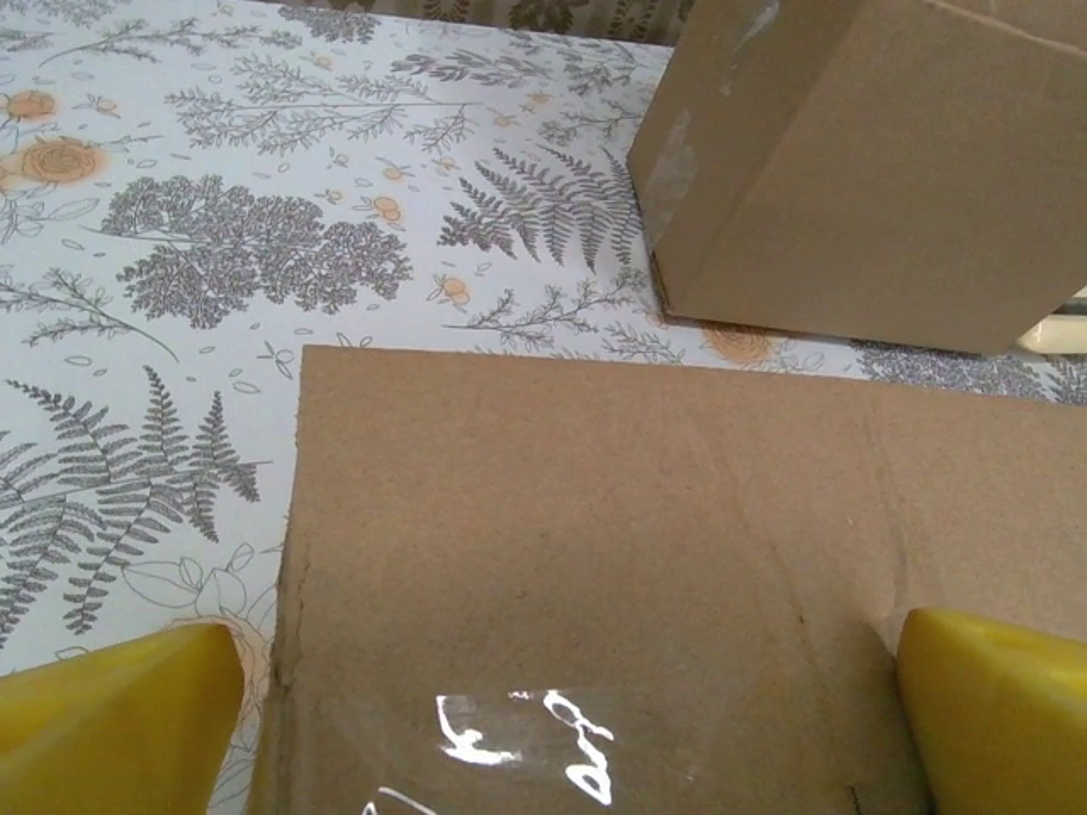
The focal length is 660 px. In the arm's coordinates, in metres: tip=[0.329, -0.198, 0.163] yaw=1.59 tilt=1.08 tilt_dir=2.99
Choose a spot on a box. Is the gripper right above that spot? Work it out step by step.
Box: at (858, 168)
Going straight down, the gripper lands at: (562, 650)
Error right in the picture ≈ 0.144 m
Error up in the picture ≈ 0.212 m
Picture right, in the arm's axes = (cos(yaw), sin(yaw)) = (cos(1.59), sin(1.59)) = (-0.019, 1.000)
Picture up, in the arm's axes = (-sin(yaw), cos(yaw)) = (-1.000, -0.019)
Move = error right × picture right + error up × picture up = 0.144 × (-0.019, 1.000) + 0.212 × (-1.000, -0.019) = (-0.215, 0.140) m
Target = tip + move = (0.329, -0.198) + (-0.215, 0.140) = (0.114, -0.058) m
Distance to move = √((-0.215)² + 0.140²) = 0.257 m
Lined up (within 0.02 m)? 0.257 ≥ 0.02, so no
